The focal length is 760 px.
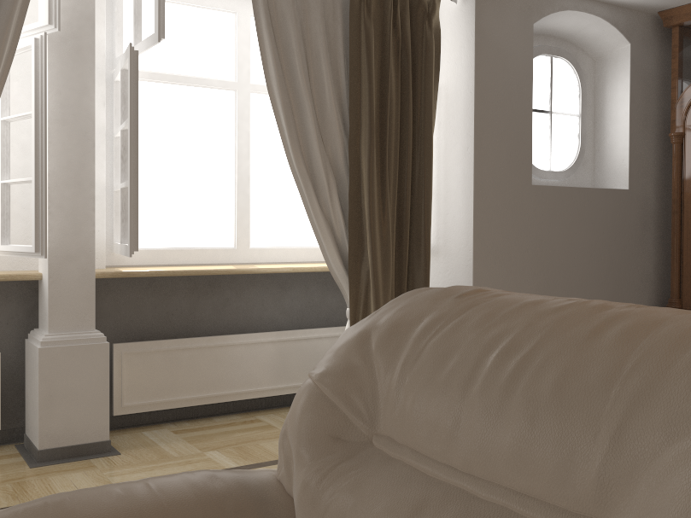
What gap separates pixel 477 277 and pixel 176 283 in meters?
1.55

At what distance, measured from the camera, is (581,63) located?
4.59 metres

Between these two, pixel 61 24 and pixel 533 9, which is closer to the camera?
pixel 61 24

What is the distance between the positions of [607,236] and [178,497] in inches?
144

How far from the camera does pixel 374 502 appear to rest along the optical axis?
43.0 inches

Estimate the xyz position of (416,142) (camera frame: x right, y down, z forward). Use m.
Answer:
(0.35, -0.58, 3.76)

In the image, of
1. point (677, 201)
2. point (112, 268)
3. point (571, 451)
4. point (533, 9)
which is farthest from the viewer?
point (677, 201)

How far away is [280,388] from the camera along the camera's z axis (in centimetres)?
416

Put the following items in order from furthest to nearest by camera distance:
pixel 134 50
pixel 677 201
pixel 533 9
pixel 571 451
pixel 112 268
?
pixel 677 201
pixel 533 9
pixel 112 268
pixel 134 50
pixel 571 451

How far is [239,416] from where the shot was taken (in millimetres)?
4059

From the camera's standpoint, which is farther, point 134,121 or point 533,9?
point 533,9

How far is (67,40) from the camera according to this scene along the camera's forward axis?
323cm

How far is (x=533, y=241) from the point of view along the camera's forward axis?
13.3 ft

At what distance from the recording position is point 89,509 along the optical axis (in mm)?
1187

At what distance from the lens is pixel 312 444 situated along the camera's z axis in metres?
1.26

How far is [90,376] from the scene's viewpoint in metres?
3.30

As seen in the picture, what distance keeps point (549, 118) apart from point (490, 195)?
88 centimetres

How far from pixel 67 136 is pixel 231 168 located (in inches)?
44.8

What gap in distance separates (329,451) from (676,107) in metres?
3.96

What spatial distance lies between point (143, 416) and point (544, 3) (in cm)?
303

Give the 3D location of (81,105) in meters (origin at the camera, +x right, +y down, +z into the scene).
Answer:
(-1.16, -0.67, 3.28)

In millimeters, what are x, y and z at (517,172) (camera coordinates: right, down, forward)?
(900, -453, 3988)

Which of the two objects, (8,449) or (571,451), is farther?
(8,449)
